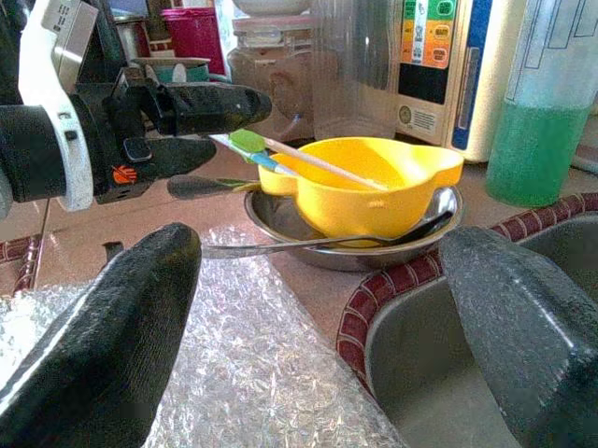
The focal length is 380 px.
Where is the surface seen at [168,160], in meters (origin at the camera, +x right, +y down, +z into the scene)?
(-0.073, -0.033, 0.211)

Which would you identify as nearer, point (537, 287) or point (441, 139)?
point (537, 287)

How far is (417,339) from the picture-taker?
0.895ft

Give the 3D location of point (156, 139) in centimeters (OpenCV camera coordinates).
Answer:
(-7.9, -4.4, 20.9)

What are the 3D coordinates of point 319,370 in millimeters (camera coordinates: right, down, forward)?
(9, 66, 164)

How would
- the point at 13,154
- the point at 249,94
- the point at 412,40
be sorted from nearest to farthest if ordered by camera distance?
the point at 13,154 < the point at 249,94 < the point at 412,40

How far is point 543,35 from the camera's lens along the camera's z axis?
26.2 centimetres

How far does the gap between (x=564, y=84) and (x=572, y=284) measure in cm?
26.5

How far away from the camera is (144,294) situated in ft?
0.217

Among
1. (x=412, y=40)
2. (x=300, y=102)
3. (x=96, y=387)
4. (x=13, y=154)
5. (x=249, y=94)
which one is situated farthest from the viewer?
(x=300, y=102)

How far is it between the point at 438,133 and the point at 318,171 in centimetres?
15.6

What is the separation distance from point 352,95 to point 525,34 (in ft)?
0.563

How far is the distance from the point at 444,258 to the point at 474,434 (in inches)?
11.08

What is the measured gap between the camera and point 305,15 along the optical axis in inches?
15.75

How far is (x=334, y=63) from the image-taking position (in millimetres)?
398

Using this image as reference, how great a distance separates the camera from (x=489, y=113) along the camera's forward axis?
1.066ft

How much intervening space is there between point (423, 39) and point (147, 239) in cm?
36.2

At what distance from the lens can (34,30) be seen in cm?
18.8

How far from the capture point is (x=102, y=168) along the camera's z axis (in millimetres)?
189

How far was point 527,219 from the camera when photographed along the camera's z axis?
0.305 m

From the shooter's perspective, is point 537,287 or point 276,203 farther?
point 276,203

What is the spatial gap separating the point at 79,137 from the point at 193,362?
119 mm

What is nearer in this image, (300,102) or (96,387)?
(96,387)
